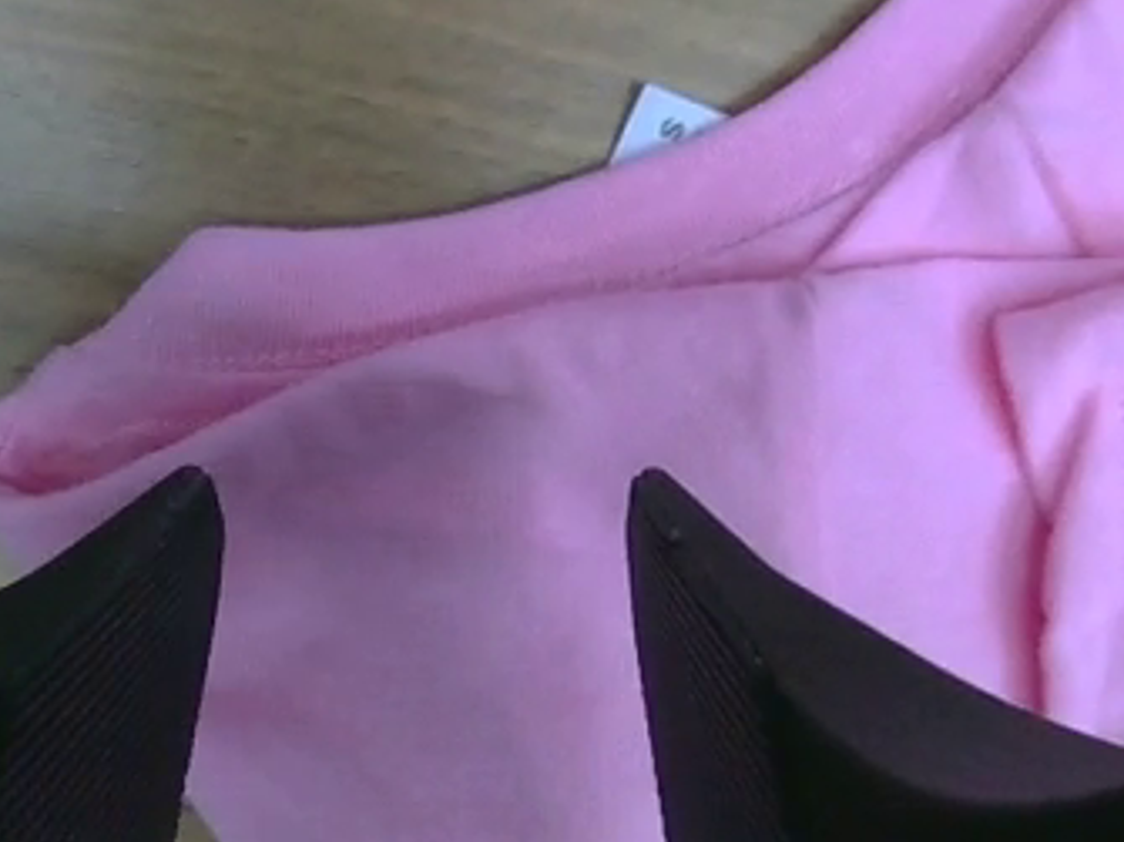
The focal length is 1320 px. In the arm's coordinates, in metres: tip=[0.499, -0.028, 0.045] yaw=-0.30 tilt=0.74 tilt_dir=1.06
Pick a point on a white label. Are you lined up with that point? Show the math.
White label: pixel (662, 119)
Going straight down, the gripper lands at: (392, 455)
Gap right in the picture ≈ 0.037 m
Gap up in the picture ≈ 0.043 m
Picture right, in the arm's axes = (cos(yaw), sin(yaw)) = (cos(-0.30), sin(-0.30)) = (0.955, -0.296)
Picture up, in the arm's axes = (-sin(yaw), cos(yaw)) = (0.296, 0.955)
Move = gap right * picture right + gap up * picture up = 0.037 * (0.955, -0.296) + 0.043 * (0.296, 0.955) = (0.048, 0.030) m
New position = tip + move = (0.499, -0.028) + (0.048, 0.030) = (0.547, 0.002) m
Distance to move = sqrt(0.048^2 + 0.030^2) = 0.057 m
Lined up (within 0.02 m)? 0.057 >= 0.02, so no
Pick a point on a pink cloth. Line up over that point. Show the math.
Pink cloth: pixel (498, 625)
Going straight down, the gripper lands at: (392, 455)
Gap right in the picture ≈ 0.014 m
Gap up in the picture ≈ -0.024 m
Picture right, in the arm's axes = (cos(yaw), sin(yaw)) = (cos(-0.30), sin(-0.30)) = (0.955, -0.296)
Picture up, in the arm's axes = (-sin(yaw), cos(yaw)) = (0.296, 0.955)
Move = gap right * picture right + gap up * picture up = 0.014 * (0.955, -0.296) + (-0.024) * (0.296, 0.955) = (0.006, -0.027) m
New position = tip + move = (0.499, -0.028) + (0.006, -0.027) = (0.505, -0.055) m
Distance to move = sqrt(0.006^2 + (-0.027)^2) = 0.028 m
Lined up already (within 0.02 m)? 0.028 >= 0.02, so no
